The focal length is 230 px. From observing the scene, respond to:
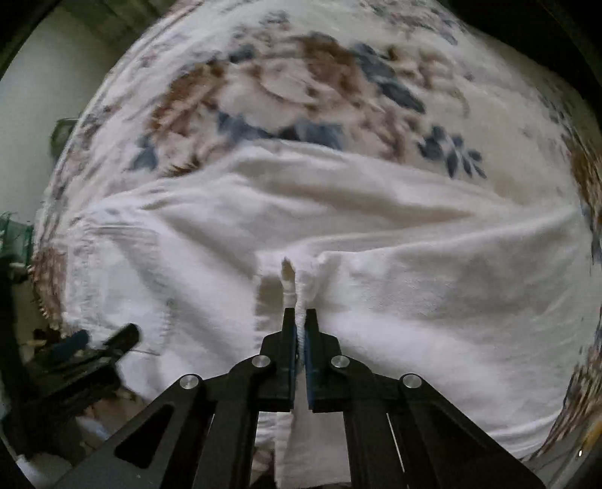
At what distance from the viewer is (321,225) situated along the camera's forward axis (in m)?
0.173

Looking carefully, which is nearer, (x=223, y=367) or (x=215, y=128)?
(x=223, y=367)

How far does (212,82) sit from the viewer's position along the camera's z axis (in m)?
0.244

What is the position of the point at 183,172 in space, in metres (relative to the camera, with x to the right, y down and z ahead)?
(-0.127, -0.089, 0.217)

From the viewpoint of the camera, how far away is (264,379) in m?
0.074

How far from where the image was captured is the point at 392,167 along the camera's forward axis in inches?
6.89

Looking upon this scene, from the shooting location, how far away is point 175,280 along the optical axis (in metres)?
0.182

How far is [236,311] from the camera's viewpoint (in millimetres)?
166

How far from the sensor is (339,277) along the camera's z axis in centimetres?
14.3

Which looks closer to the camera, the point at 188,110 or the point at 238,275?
the point at 238,275

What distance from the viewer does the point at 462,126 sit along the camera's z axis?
163 millimetres

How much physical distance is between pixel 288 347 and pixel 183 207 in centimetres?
17.1

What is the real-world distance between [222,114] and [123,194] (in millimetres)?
162

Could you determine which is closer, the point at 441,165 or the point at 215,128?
the point at 441,165

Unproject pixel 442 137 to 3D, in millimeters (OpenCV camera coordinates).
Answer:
(135, -112, 169)

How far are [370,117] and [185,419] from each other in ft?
0.820

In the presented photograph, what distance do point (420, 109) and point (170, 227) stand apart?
274mm
